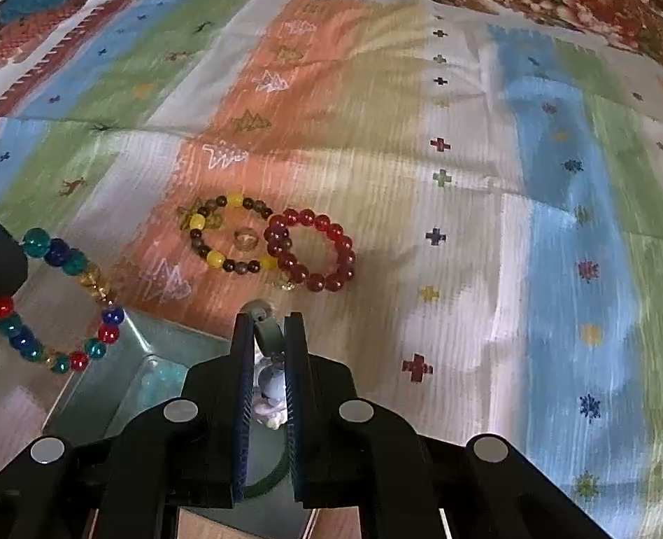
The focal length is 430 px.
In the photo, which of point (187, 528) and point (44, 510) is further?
point (187, 528)

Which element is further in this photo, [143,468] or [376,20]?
[376,20]

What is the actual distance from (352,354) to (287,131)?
0.23m

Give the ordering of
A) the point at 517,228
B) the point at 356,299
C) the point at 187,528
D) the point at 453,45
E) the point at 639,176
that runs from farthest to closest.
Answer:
the point at 453,45, the point at 639,176, the point at 517,228, the point at 356,299, the point at 187,528

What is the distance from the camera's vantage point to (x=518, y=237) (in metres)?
0.33

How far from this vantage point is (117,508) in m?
0.05

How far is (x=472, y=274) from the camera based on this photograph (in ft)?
1.03

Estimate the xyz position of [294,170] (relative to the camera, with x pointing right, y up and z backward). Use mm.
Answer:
(-31, 84, -360)

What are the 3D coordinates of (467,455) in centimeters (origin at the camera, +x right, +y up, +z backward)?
(2.5, -3.4, -7.0)

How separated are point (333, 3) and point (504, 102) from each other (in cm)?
30.8

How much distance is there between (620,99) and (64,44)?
0.85 m

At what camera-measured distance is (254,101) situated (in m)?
0.42

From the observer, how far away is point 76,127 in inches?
15.25

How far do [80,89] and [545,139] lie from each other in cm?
55.2

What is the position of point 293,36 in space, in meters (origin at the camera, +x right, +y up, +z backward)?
(-0.043, 0.300, -0.497)

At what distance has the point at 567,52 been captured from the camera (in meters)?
0.53

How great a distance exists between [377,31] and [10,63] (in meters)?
0.59

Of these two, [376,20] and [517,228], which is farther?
[376,20]

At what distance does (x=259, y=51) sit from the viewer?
475 mm

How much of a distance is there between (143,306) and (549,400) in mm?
296

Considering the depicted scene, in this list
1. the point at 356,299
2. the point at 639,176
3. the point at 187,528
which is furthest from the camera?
the point at 639,176

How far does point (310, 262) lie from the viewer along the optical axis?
32.3 centimetres

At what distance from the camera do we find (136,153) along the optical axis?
365mm
